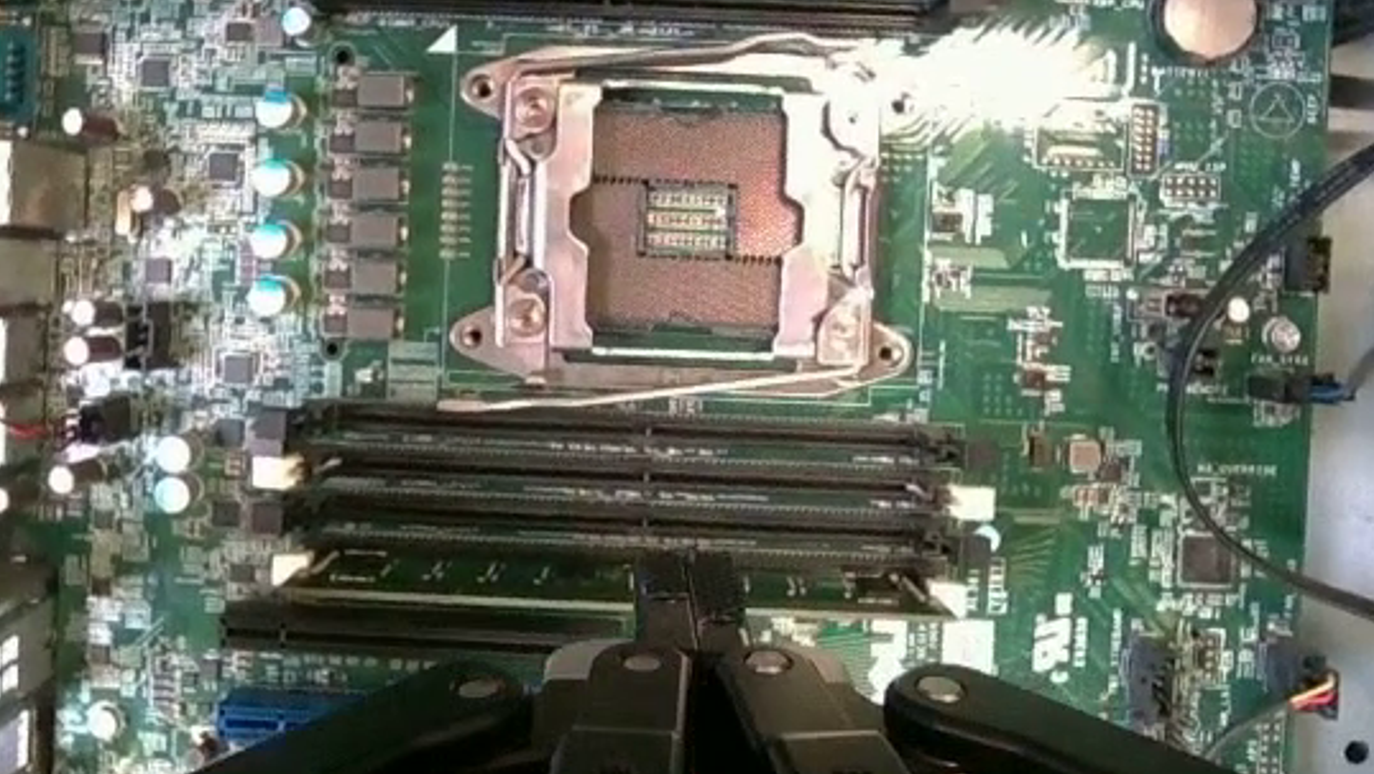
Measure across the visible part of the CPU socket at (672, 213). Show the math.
True size ≈ 8.3 cm
Edge pixels: (498, 223), (876, 203)
Size in pixels = sqrt((876 - 498)^2 + (223 - 203)^2) = 379 px
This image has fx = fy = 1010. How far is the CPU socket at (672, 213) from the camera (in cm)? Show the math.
Depth = focal length * true size / size in pixels = 1010 * 8.3 / 379 = 22.1 cm
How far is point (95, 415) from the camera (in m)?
0.215
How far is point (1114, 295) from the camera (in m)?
0.223
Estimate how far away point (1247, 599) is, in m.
0.223
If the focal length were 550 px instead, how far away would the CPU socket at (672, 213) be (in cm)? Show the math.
Depth = focal length * true size / size in pixels = 550 * 8.3 / 379 = 12.0 cm
